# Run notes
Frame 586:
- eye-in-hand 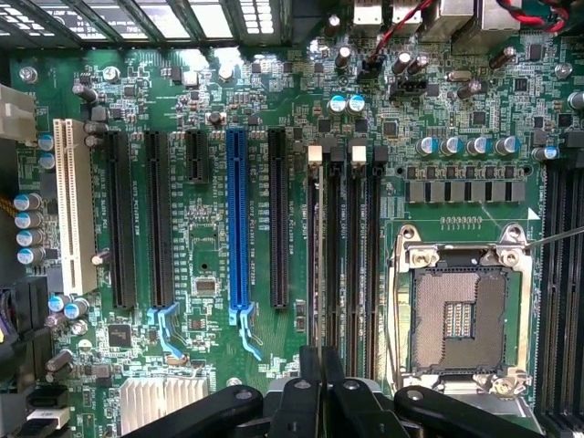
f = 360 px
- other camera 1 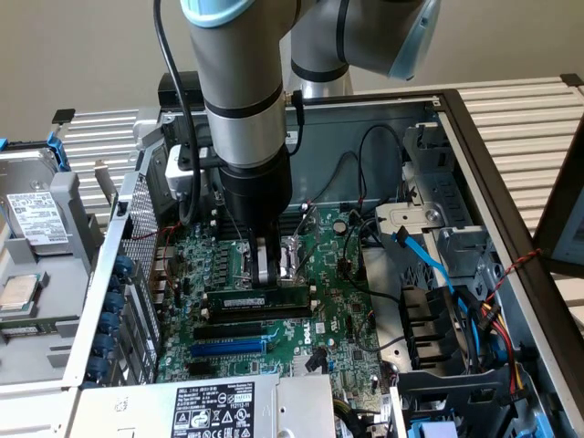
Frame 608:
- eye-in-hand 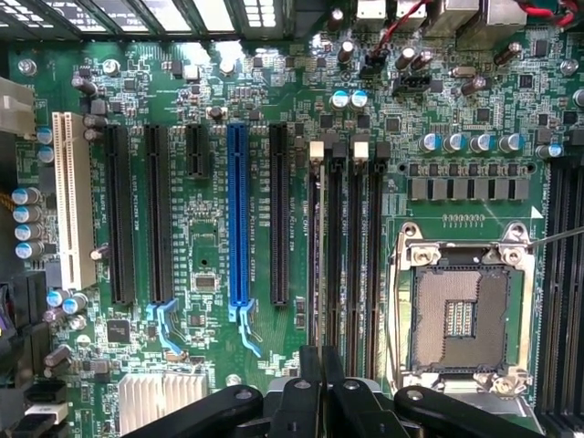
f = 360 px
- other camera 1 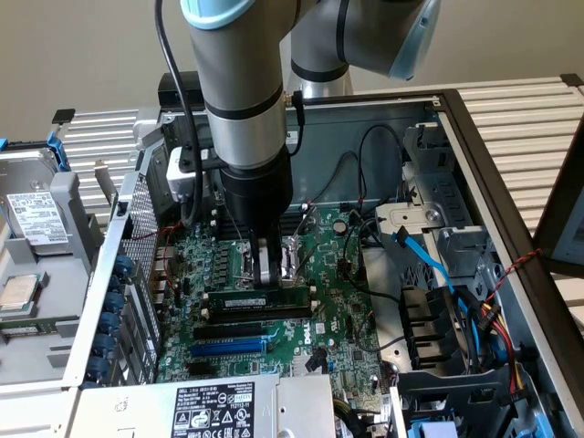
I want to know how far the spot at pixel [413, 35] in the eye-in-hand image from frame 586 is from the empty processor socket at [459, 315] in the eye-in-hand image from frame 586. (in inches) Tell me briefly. My estimate is 5.8 inches.
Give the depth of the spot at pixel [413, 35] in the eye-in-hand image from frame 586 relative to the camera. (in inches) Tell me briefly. 7.1 inches from the camera.
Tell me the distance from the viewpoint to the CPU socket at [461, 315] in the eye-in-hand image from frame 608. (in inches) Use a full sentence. The camera is 7.5 inches from the CPU socket at [461, 315] in the eye-in-hand image from frame 608.
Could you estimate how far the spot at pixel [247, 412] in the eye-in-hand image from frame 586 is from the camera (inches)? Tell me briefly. 3.5 inches.
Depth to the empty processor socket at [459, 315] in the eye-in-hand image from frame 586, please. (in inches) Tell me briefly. 7.5 inches or so.
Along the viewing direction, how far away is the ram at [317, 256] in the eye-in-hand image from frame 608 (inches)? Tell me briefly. I'd estimate 7.4 inches.
